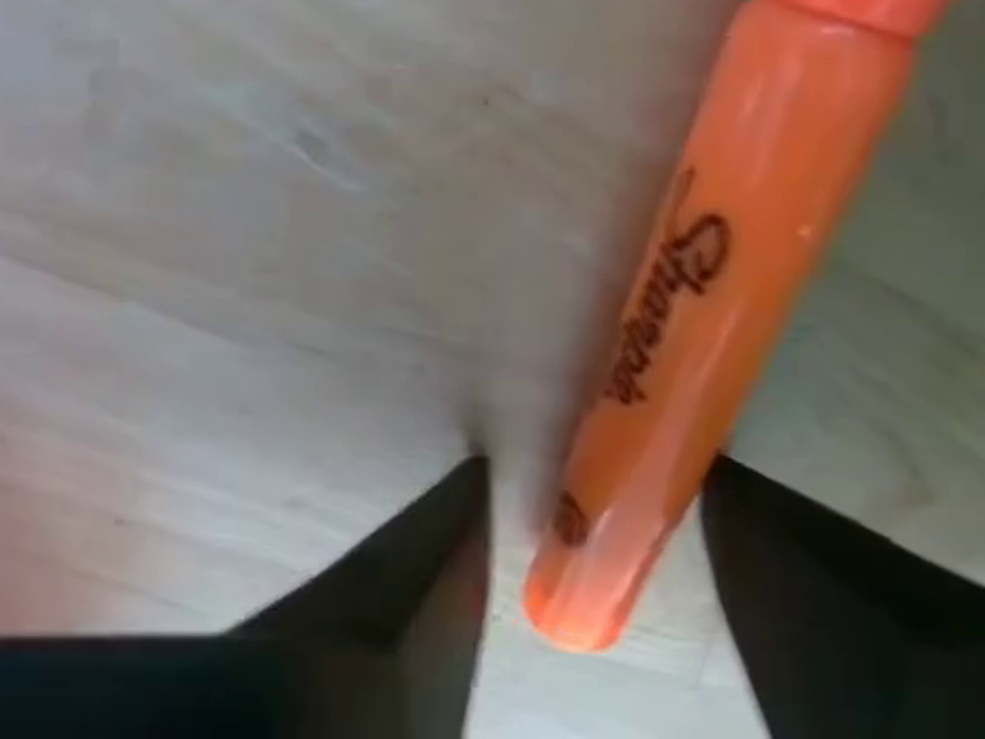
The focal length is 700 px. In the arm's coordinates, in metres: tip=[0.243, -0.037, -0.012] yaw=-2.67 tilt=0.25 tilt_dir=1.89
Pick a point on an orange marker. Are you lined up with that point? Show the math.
Orange marker: pixel (692, 335)
Where the gripper would land: (587, 482)
Offset right in the image ≈ 0.009 m
Offset up in the image ≈ 0.037 m
Image right, in the arm's axes = (cos(yaw), sin(yaw)) = (cos(-2.67), sin(-2.67)) = (-0.891, -0.454)
Image up, in the arm's axes = (-sin(yaw), cos(yaw)) = (0.454, -0.891)
Move = offset right × image right + offset up × image up = 0.009 × (-0.891, -0.454) + 0.037 × (0.454, -0.891) = (0.009, -0.037) m
Goal = tip + move = (0.243, -0.037) + (0.009, -0.037) = (0.252, -0.074) m
Length of the move = √(0.009² + (-0.037)²) = 0.038 m
Lined up (within 0.02 m)? 0.038 ≥ 0.02, so no
